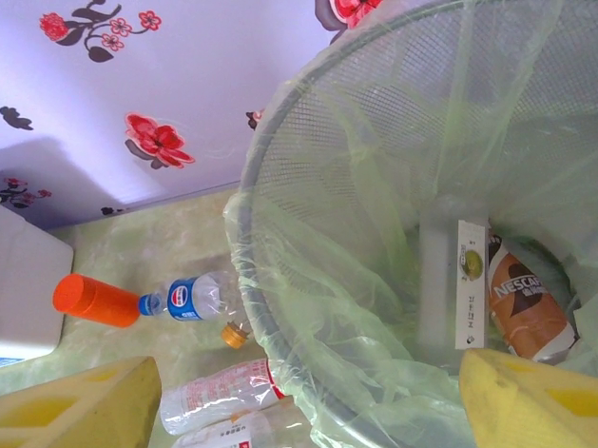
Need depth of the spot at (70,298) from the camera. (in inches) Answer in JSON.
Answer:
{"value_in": 18.3}
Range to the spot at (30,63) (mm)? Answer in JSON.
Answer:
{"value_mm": 411}
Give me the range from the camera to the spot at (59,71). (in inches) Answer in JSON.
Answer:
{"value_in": 16.6}
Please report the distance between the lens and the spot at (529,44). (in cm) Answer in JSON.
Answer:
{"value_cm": 22.7}
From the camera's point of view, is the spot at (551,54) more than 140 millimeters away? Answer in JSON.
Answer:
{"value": true}
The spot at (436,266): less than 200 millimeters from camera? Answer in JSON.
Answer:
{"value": false}
